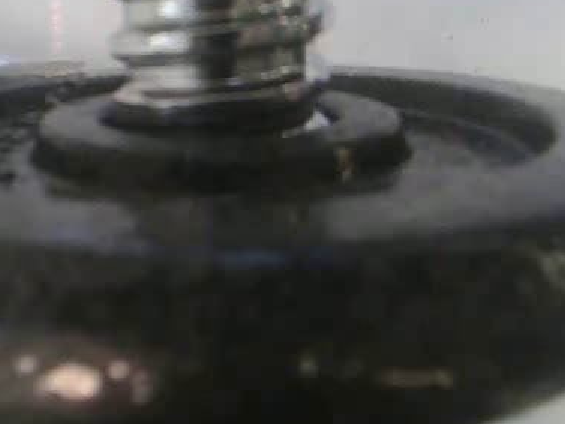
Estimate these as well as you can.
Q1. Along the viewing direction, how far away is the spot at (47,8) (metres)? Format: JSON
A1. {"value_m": 0.170}

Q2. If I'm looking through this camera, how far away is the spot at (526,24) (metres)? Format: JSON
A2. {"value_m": 0.182}

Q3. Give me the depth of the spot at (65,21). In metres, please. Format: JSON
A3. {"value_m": 0.170}

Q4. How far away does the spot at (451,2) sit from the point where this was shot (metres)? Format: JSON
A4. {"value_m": 0.180}

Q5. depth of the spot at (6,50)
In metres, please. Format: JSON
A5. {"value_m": 0.165}

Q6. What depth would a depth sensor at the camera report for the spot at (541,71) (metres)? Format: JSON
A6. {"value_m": 0.184}

